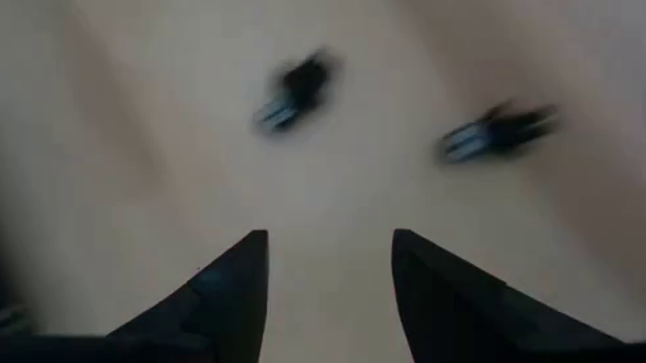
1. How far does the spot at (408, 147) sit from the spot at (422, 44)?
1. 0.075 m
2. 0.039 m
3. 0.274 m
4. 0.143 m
2. 0.039 m
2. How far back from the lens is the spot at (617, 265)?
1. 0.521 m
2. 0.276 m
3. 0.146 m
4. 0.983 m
3. 0.146 m
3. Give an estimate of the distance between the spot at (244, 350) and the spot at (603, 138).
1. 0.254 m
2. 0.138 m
2. 0.138 m
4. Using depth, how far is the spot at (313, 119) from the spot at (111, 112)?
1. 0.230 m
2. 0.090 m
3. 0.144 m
2. 0.090 m
